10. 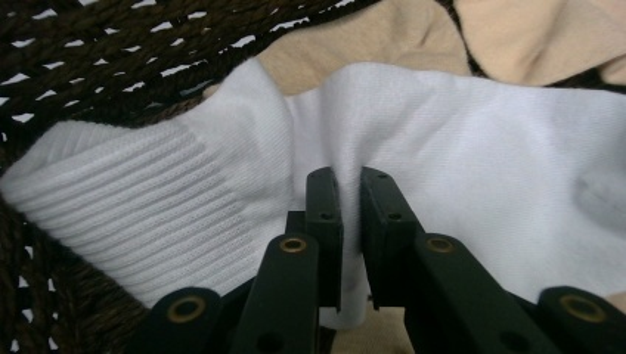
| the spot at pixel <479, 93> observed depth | 10.3 cm |
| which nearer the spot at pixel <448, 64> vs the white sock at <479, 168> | the white sock at <479, 168> |
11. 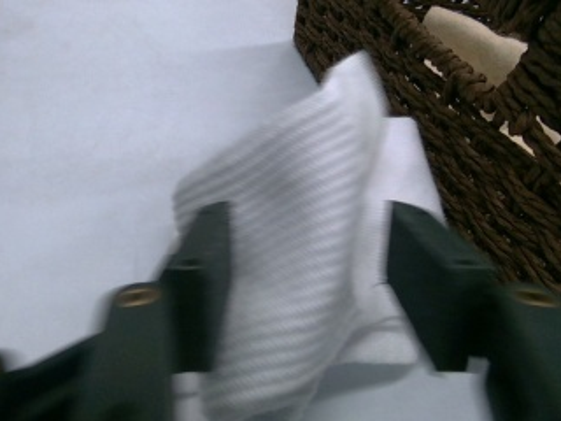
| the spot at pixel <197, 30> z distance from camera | 27.5 cm |
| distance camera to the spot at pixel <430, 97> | 16.1 cm |
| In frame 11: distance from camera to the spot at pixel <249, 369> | 8.9 cm |
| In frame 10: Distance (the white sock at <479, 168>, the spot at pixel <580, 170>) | 3.1 cm |
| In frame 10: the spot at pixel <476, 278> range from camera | 6.0 cm |
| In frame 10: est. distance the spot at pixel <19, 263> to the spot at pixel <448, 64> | 16.3 cm |
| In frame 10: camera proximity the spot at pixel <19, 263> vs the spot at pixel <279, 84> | the spot at pixel <19, 263> |
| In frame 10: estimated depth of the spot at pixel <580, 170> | 10.0 cm |
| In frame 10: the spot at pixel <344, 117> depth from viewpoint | 9.2 cm |
